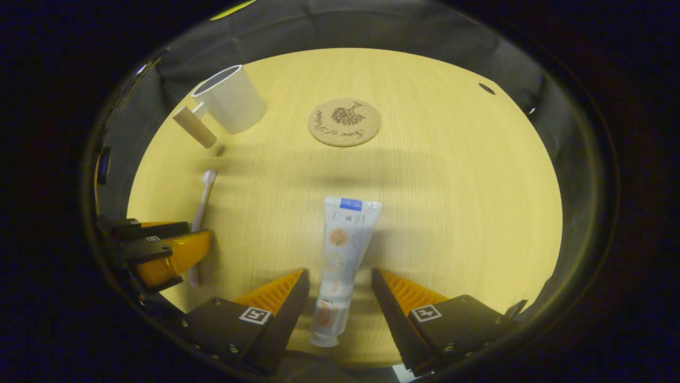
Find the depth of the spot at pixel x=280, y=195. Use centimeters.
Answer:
roughly 17.4 cm
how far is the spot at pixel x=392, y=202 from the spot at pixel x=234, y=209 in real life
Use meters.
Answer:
roughly 0.179 m
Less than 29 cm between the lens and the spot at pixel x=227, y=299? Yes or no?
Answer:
yes
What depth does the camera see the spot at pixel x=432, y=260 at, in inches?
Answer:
roughly 5.6 in
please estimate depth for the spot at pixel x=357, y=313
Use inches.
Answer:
roughly 5.2 in
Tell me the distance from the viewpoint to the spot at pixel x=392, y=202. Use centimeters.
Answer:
roughly 16.5 cm
